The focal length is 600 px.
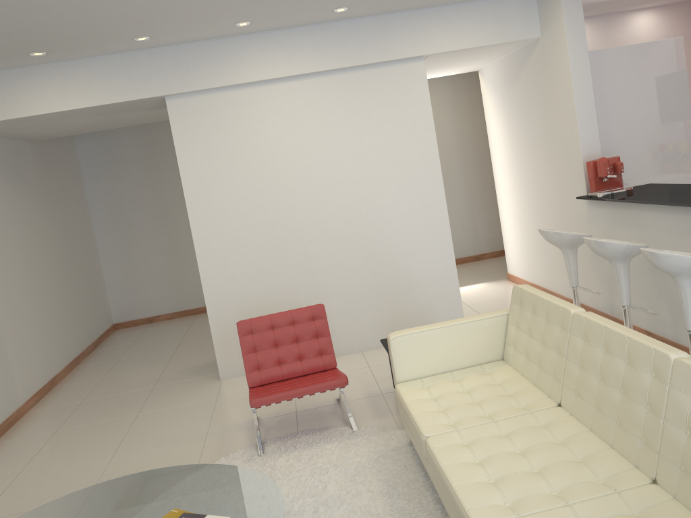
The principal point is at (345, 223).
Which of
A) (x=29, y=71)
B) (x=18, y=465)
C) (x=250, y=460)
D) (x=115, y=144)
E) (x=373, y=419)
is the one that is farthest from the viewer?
(x=115, y=144)

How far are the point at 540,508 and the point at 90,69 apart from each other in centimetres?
501

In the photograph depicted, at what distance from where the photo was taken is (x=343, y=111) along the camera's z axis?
18.9 feet

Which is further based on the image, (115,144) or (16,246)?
(115,144)

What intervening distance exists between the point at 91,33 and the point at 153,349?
4167mm

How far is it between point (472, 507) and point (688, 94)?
4.97 m

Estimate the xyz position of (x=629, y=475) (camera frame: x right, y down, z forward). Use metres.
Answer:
(1.13, 1.00, 2.37)

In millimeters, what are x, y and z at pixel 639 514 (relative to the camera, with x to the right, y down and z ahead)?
(1065, 1054, 2165)

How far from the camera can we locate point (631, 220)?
486cm

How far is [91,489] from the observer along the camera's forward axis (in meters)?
3.13

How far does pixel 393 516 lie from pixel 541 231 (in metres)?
2.96

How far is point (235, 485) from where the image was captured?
291 centimetres

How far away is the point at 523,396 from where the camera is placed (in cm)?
325

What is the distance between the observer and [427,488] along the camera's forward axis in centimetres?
332

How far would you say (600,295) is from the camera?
558 centimetres

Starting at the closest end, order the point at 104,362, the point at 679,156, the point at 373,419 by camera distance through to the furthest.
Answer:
the point at 373,419, the point at 679,156, the point at 104,362

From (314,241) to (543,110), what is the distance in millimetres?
2674

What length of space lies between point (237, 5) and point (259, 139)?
1412 millimetres

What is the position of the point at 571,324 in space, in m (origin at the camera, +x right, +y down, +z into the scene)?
(1.15, 0.51, 3.04)

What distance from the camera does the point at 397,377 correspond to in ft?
12.4

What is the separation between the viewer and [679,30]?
7.74 metres

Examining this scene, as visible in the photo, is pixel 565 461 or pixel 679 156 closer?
pixel 565 461

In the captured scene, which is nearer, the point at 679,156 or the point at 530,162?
the point at 679,156
